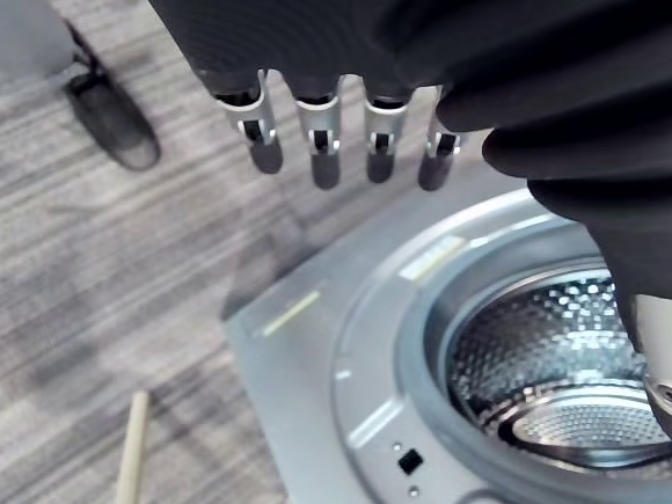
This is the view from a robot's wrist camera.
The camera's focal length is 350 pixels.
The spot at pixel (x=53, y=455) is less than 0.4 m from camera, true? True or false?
false

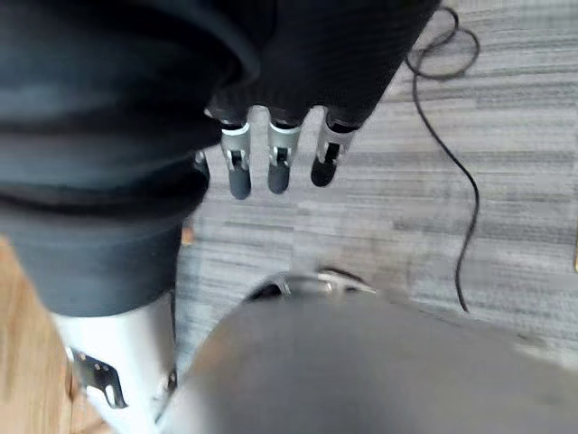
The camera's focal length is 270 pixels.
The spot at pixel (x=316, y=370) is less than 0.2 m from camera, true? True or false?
true

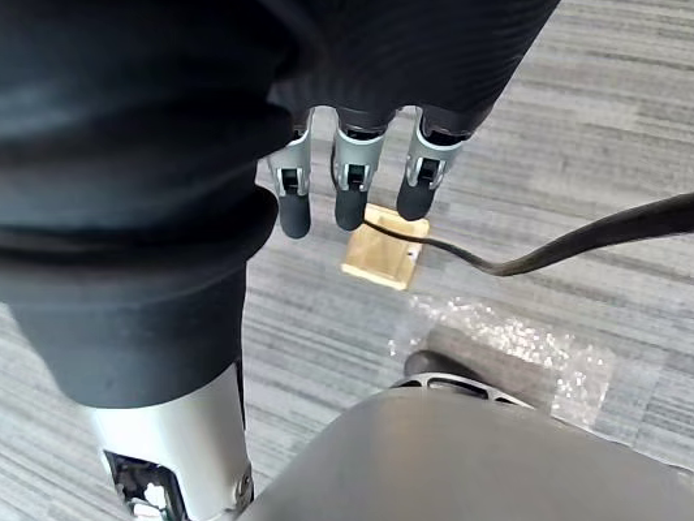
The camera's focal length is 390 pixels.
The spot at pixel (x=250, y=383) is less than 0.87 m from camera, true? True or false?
true

